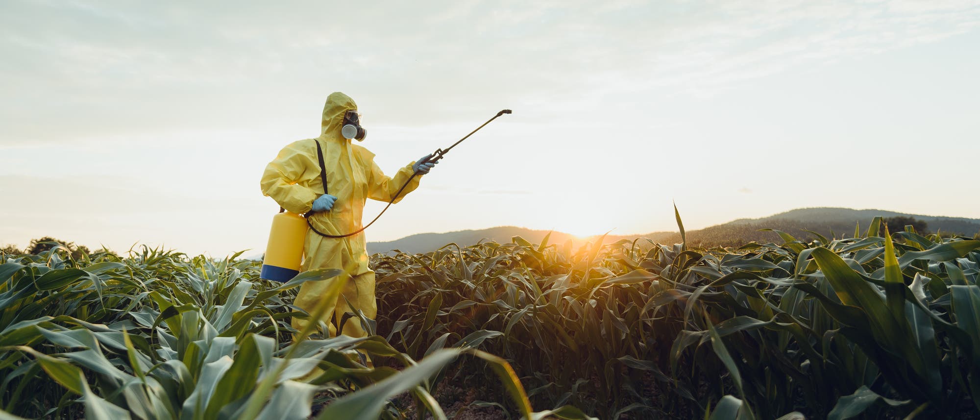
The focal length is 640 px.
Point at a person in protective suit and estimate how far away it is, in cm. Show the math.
Position in the image: (336, 208)
Opposite edges: (334, 92), (344, 333)
Apparent size = √((344 - 334)² + (333 - 92)²) = 241 px
Actual size ≈ 135.6 cm
Depth = focal length · actual size / apparent size = 640 · 135.6 / 241 = 360.1 cm
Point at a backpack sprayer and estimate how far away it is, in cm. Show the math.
Position in the image: (298, 225)
Opposite edges: (258, 276), (507, 109)
Apparent size = √((507 - 258)² + (276 - 109)²) = 300 px
Actual size ≈ 161.6 cm
Depth = focal length · actual size / apparent size = 640 · 161.6 / 300 = 344.7 cm
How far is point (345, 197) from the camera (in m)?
3.643
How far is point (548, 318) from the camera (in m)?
2.301
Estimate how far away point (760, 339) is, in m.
1.843
